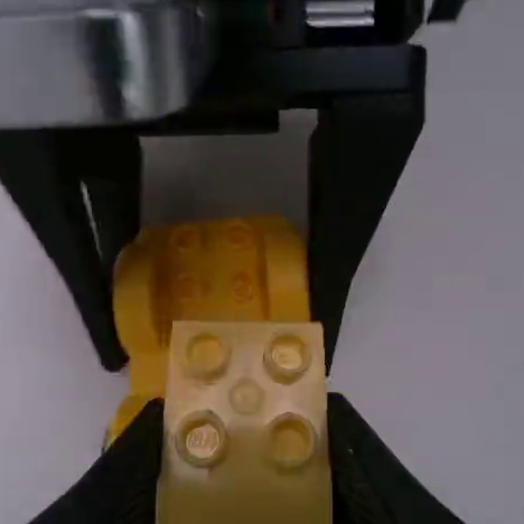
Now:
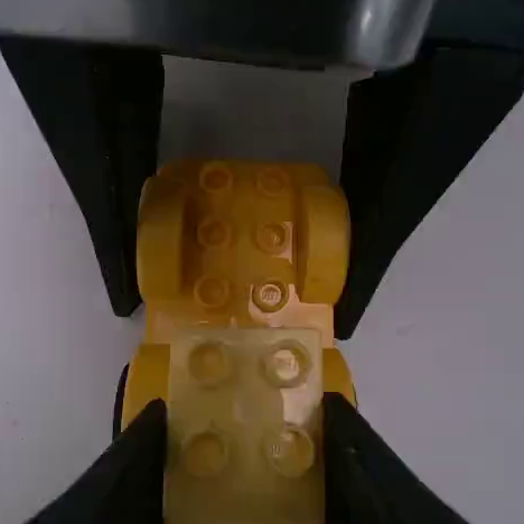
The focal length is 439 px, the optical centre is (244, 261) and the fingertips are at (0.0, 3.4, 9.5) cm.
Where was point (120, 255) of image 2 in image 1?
[103, 317]
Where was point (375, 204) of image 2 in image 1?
[318, 240]
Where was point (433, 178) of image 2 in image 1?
[365, 209]
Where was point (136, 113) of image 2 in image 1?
[114, 190]
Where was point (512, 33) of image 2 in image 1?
[398, 74]
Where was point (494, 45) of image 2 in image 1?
[384, 86]
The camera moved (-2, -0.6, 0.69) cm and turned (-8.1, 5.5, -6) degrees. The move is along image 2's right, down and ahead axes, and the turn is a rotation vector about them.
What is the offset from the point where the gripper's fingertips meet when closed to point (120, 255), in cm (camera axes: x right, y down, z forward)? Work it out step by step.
In image 1: (103, 317)
Lens distortion: small
Corrected for the turn = (103, 317) rotated by (8.1, -5.5, 6) degrees = (54, 238)
Shift in x = 54 - 120 = -66 px
Pixels from centre = 54 - 244 = -190 px
Depth = (focal length × move right - pixels from centre × move ahead) / shift = (439 × (-2) - (-190) × 0.69) / (-66) = (-878 - (-131.1)) / (-66) = -746.9 / (-66) = 11.3 cm
Right of the camera = (x - centre x) × depth / focal length = (120 - 244) × 11.3 / 439 = -3.2 cm
Down from the camera = (y - centre y) × depth / focal length = (255 - 261) × 11.3 / 439 = -0.2 cm
From the fingertips = (right, down, depth) - fingertips = (-3.2, -0.2, 11.3) - (0.0, 3.4, 9.5) = (-3.2, -3.6, 1.8) cm
Between the fingers? no
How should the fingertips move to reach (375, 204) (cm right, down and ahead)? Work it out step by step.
In image 1: (318, 240)
Lens distortion: small
Corrected for the turn = (318, 240) rotated by (8.1, -5.5, 6) degrees = (281, 183)
Shift in x = 281 - 375 = -94 px
Pixels from centre = 281 - 244 = 37 px
Depth = (focal length × move right - pixels from centre × move ahead) / shift = (439 × (-2) - 37 × 0.69) / (-94) = (-878 - 25.53) / (-94) = -903.53 / (-94) = 9.6 cm
Right of the camera = (x - centre x) × depth / focal length = (375 - 244) × 9.6 / 439 = 2.9 cm
Down from the camera = (y - centre y) × depth / focal length = (204 - 261) × 9.6 / 439 = -1.2 cm
From the fingertips = (right, down, depth) - fingertips = (2.9, -1.2, 9.6) - (0.0, 3.4, 9.5) = (2.9, -4.6, 0.1) cm
Between the fingers? no
